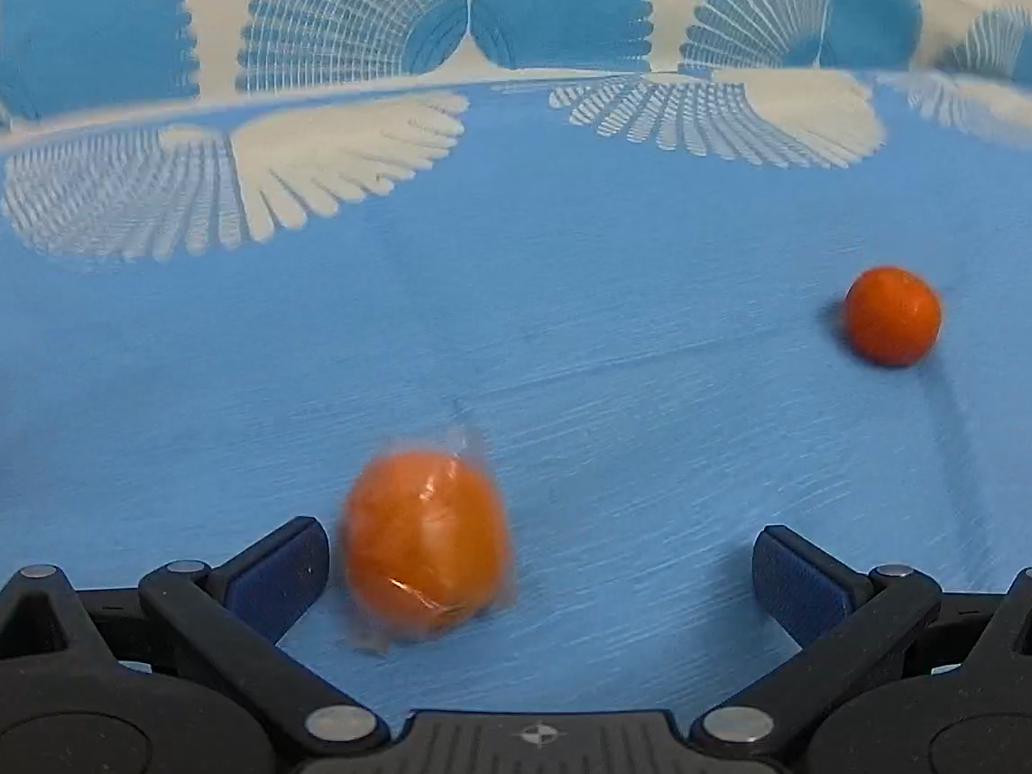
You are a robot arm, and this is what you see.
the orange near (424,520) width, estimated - 34mm.
